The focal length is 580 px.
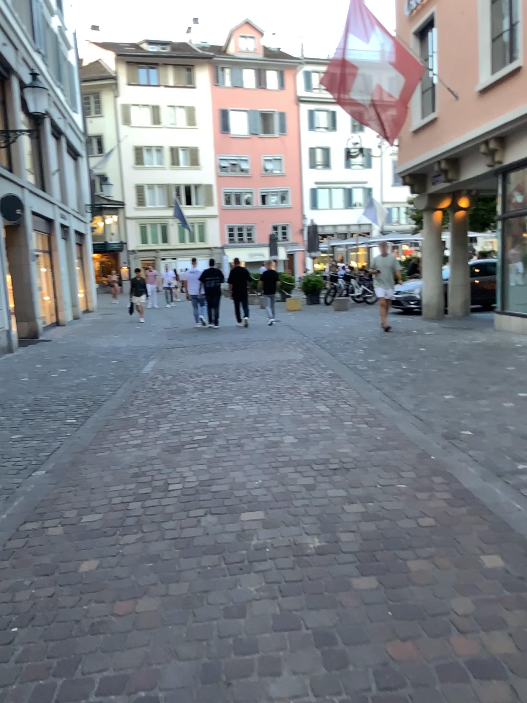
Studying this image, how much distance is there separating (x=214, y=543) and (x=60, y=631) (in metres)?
0.82

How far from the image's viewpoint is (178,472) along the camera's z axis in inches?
151

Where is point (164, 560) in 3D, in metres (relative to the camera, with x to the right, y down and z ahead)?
(-0.45, 0.99, 2.66)

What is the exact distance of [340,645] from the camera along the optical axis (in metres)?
1.98

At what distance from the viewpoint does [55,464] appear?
13.8ft

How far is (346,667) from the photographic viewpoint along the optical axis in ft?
6.12

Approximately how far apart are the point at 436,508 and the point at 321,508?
605 millimetres

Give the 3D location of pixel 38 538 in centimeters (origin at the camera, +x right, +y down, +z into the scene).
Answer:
(-116, 101, 302)

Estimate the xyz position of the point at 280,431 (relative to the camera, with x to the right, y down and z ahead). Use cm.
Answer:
(14, 69, 461)

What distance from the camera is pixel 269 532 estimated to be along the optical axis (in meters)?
2.88

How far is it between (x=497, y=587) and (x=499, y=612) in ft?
0.57

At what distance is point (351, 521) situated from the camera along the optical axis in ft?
9.67

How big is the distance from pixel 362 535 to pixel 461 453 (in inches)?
55.0

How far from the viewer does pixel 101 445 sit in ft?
15.1

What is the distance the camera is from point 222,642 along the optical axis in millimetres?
2035

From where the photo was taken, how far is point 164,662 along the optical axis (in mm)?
1953
